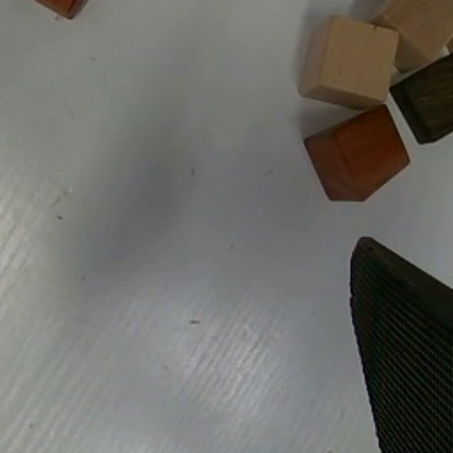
Prompt: If a scanner bar swept this photo starting at its right side, which would it pass over sooner, the dark block @ (437, 98) or the tan cube @ (351, 55)?
Response: the dark block

Prompt: Camera's view: is rightward or leftward the way to push the tan cube @ (351, 55) so it ends up touching the dark block @ (437, 98)?
Response: rightward

